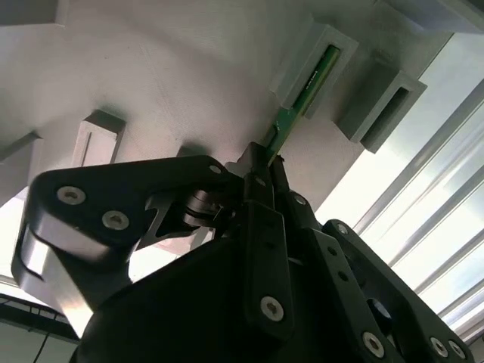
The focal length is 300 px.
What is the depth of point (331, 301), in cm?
7.6
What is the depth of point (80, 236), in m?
0.068
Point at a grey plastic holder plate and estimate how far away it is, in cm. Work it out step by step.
Position in the image: (316, 37)
Endpoints: (287, 108), (335, 29)
Apparent size = √((335 - 287)² + (108 - 29)²) = 92 px
True size ≈ 3.6 cm
Depth = focal length × true size / apparent size = 300 × 3.6 / 92 = 11.7 cm
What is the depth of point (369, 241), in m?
0.205
